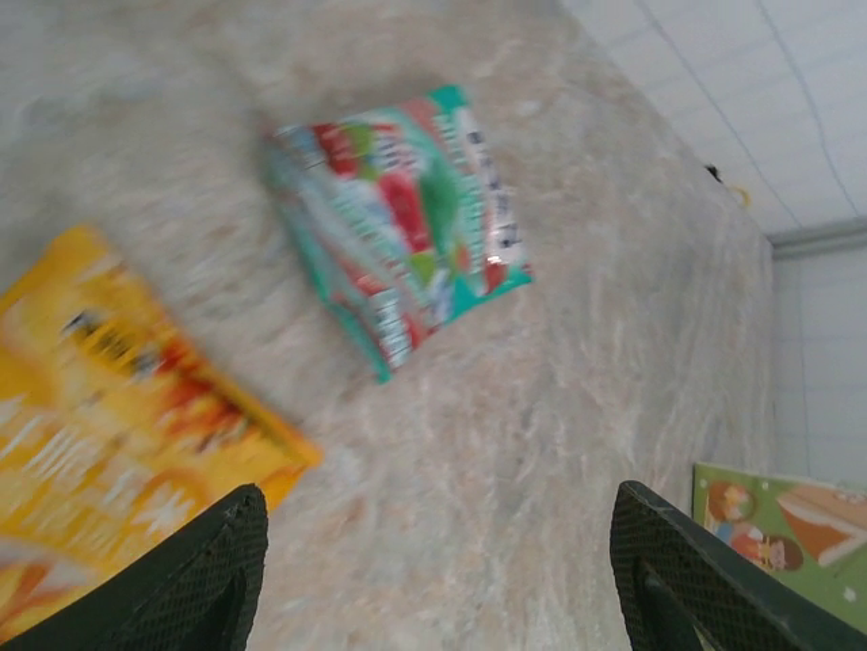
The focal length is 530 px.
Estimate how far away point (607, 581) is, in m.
0.424
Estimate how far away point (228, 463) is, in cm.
20.7
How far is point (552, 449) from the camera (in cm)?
38.8
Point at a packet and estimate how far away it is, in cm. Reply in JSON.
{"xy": [393, 197], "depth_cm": 25.9}
